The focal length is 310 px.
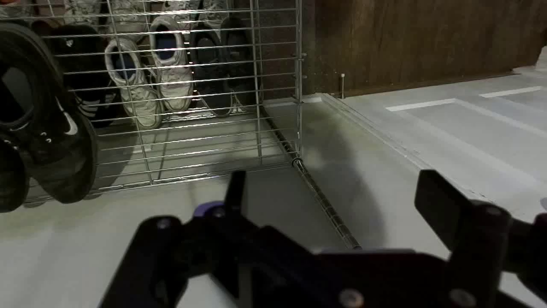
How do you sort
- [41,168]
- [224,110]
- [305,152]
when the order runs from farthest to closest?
[224,110] → [305,152] → [41,168]

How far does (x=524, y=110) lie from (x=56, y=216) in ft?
4.71

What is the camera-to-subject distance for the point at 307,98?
1250 mm

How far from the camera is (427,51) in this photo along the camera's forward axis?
1334 mm

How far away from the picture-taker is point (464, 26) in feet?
4.36

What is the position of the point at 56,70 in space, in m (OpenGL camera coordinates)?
(-0.339, 0.132, -0.486)

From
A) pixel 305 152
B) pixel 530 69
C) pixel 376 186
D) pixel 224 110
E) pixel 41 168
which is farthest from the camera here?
pixel 530 69

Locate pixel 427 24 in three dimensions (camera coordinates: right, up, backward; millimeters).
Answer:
(621, 535, -1280)

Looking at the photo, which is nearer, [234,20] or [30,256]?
[30,256]

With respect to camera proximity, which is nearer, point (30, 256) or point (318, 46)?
point (30, 256)

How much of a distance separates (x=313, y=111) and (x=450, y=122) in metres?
0.45

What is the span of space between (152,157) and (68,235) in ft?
0.96

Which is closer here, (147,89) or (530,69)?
(147,89)

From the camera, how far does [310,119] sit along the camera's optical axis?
41.51 inches

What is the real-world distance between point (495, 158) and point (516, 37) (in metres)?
0.98

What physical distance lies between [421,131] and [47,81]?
0.94m

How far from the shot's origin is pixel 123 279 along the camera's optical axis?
3.30 inches

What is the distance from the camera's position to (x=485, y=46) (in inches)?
55.21

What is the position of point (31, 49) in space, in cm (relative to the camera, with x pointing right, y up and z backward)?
(-35.5, 15.5, -45.8)

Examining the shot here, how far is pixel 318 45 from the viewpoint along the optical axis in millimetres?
1196

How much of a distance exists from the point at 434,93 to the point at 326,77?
0.47m

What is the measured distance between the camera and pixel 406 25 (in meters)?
1.26

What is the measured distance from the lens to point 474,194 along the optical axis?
0.65 meters
